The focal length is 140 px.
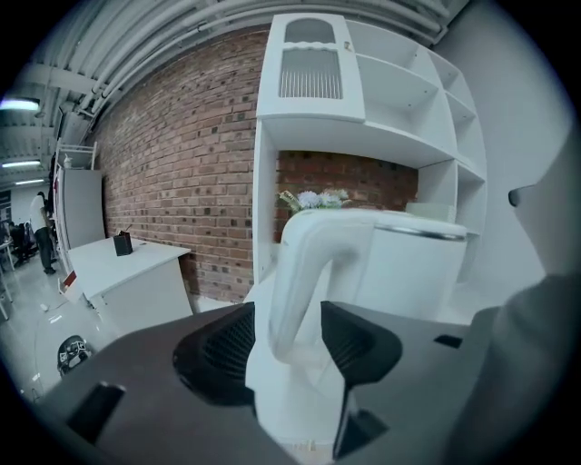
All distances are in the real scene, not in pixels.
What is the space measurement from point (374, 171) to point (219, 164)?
83.5 centimetres

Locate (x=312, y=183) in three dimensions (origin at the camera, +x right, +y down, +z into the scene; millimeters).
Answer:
(110, -245, 652)

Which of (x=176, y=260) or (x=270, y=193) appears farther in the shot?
(x=176, y=260)

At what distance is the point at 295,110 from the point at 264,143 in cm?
13.4

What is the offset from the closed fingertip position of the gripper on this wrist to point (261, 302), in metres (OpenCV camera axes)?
(-0.088, 0.145, 0.248)

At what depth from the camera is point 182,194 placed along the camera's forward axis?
2.391ft

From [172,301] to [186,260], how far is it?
29.9 cm

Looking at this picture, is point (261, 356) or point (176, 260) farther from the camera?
point (176, 260)

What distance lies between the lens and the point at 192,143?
0.66 m

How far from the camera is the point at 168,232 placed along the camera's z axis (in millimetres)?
793

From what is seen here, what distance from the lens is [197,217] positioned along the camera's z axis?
0.75 m

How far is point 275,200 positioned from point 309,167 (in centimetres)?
23.4

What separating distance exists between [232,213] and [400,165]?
0.96 metres

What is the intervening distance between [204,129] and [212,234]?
65.3 cm

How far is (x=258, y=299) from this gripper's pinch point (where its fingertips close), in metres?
0.31

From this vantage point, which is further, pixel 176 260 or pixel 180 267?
pixel 180 267

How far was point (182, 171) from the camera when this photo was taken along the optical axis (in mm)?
698

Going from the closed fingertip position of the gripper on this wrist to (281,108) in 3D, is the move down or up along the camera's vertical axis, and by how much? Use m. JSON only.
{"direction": "up", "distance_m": 0.393}

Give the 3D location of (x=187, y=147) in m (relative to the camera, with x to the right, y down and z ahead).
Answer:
(-0.650, -0.538, 0.665)

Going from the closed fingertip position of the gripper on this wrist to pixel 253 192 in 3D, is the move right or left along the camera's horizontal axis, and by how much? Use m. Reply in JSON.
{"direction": "left", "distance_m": 0.112}

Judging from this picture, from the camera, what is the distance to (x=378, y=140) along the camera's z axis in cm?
37.1

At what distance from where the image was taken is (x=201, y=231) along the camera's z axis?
763 millimetres

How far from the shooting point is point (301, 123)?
0.35m

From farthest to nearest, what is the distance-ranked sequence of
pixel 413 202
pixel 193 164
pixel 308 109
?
pixel 193 164
pixel 413 202
pixel 308 109

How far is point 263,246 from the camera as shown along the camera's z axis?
1.579ft

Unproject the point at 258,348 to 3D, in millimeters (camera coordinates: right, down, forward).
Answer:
(-63, 227, 218)

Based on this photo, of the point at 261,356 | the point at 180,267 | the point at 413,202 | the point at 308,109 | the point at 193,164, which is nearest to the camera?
the point at 261,356
